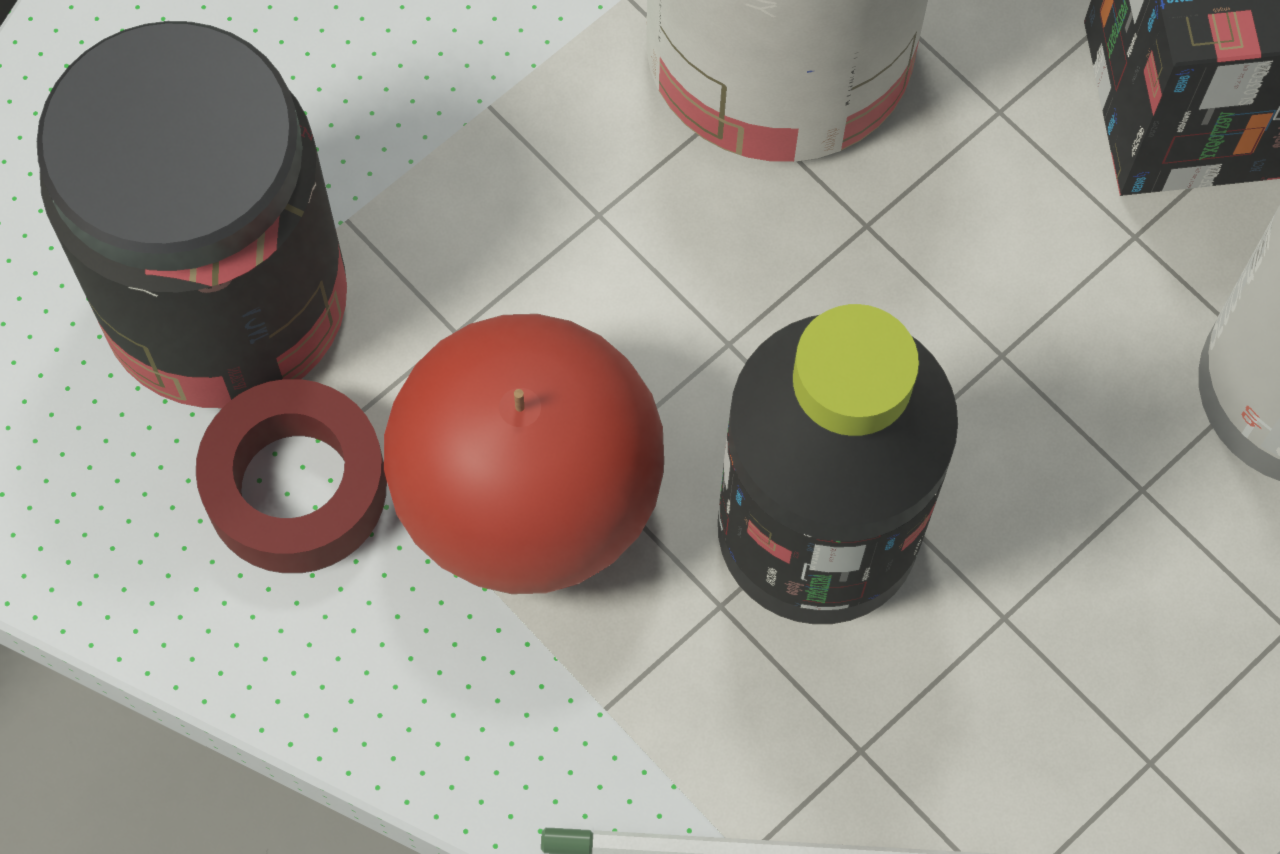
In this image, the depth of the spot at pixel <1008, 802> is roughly 72.6 cm.
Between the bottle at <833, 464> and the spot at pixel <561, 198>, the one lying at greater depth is the spot at pixel <561, 198>.
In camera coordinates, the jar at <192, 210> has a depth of 66.7 cm.
